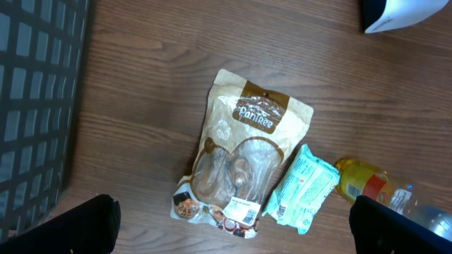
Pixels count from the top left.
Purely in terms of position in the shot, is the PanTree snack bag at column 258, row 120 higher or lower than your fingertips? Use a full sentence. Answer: The PanTree snack bag at column 258, row 120 is higher in the shot.
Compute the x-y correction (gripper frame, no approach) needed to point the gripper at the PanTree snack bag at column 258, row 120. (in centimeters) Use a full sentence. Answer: The sideways and vertical offset from the gripper's axis to the PanTree snack bag at column 258, row 120 is 4.4cm to the right and 6.4cm down.
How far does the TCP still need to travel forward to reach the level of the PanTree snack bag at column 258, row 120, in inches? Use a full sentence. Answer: Projected onto the approach axis, the distance from the fingertips to the PanTree snack bag at column 258, row 120 comes to 9.1in.
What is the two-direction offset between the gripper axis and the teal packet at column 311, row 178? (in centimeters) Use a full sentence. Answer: Aligning the claw with the teal packet at column 311, row 178 in the gripper's own frame takes 12.4cm to the right and 14.2cm down.
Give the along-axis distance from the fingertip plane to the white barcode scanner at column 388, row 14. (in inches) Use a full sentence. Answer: The fingertips would draw level with the white barcode scanner at column 388, row 14 after a forward move of 10.2in.
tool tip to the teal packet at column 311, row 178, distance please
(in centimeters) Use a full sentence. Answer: The teal packet at column 311, row 178 is located 27.3cm from the end effector's fingertips.
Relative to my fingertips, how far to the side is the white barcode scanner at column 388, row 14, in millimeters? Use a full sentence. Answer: To line the gripper up with the white barcode scanner at column 388, row 14, it needs to move 209mm to the right.
